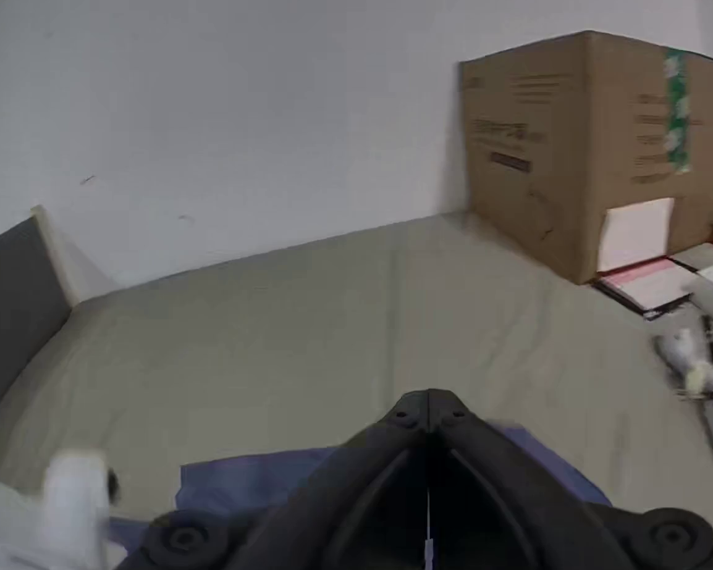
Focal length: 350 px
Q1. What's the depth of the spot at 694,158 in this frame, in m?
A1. About 0.487 m.

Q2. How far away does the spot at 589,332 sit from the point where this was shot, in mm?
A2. About 480 mm.

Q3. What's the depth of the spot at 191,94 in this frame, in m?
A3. About 0.872 m.

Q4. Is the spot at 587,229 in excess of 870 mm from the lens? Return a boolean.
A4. False

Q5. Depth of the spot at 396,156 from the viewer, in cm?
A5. About 102.9 cm.

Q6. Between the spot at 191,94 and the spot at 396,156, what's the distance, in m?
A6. About 0.660 m.

